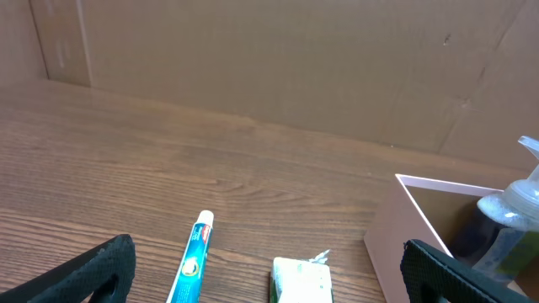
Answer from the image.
To center the gripper on the bottle at (494, 245), go left or right? Answer in a sentence. -> That's right.
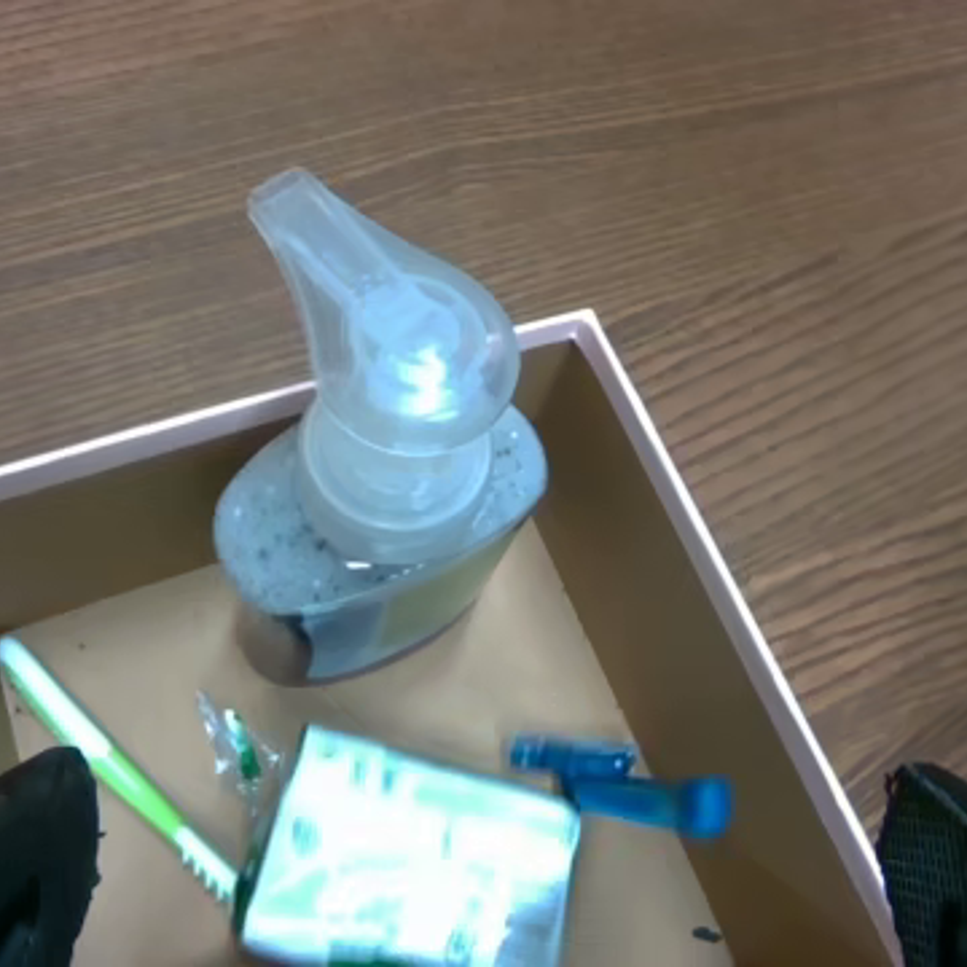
To center the gripper on the bottle, go left or right? Answer in a sentence. -> That's left.
